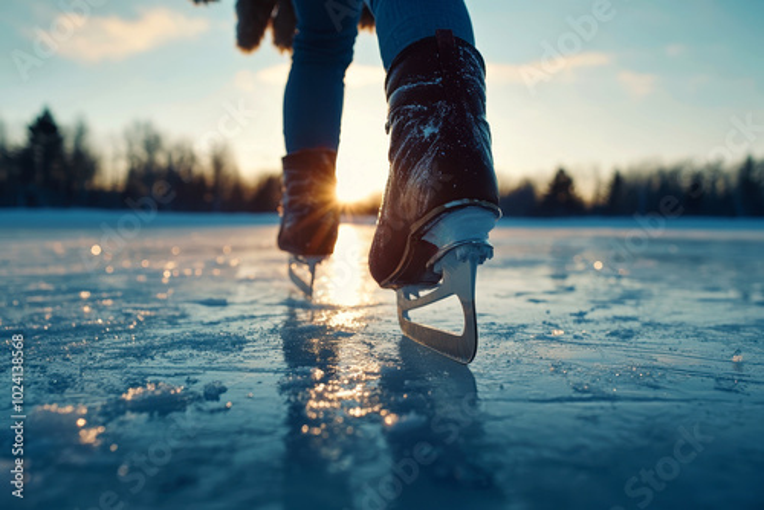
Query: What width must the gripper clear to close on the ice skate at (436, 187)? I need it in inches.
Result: I'd say 3.8 in.
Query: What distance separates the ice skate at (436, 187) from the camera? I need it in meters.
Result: The camera is 0.551 m from the ice skate at (436, 187).
